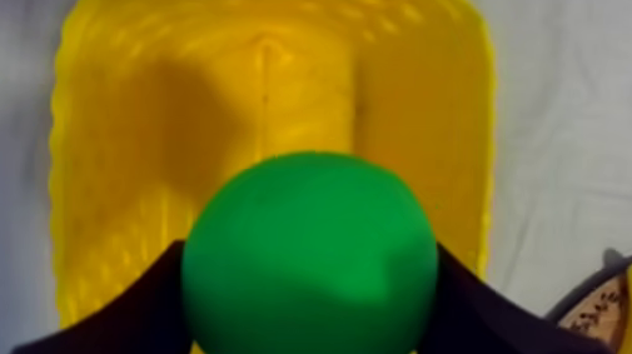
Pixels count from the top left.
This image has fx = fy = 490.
Query: Let me know the depth of the green pear @ <308, 263>.
Result: That's 10.7 cm.
Query: how much behind pixel <117, 39> is pixel <38, 332>
Result: Estimated 7.2 cm.
Query: From where this photo was taken, how far away is pixel <471, 250>?
Result: The camera is 21.6 cm from pixel <471, 250>.
Query: For the log: distance between pixel <137, 105> and the green pear @ <308, 263>?
Result: Around 17.8 cm.
Query: Is the camera closer to pixel <74, 209> than to pixel <290, 333>? True or false?
Result: false
Query: For pixel <137, 105> and pixel <384, 227>, which is farther from the camera?
Result: That would be pixel <137, 105>.
Query: Distance between pixel <471, 250> and pixel <38, 332> please
Result: Looks like 27.2 cm.
